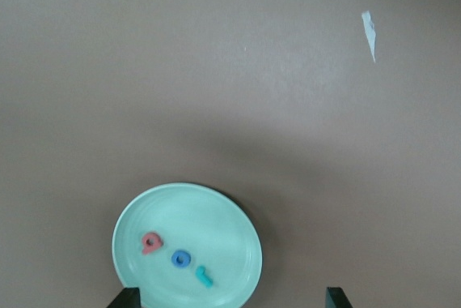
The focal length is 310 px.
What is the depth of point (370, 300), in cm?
43.0
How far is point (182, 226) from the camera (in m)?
0.42
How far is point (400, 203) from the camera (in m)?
0.40
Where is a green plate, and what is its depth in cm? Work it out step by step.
Pixel: (195, 220)
Edges: (112, 253), (261, 253)
Size in the image = 261 - 112 = 149 px
Physical size ≈ 19.8 cm
Distance from the camera = focal length × physical size / size in the image = 310 × 19.8 / 149 = 41.2 cm
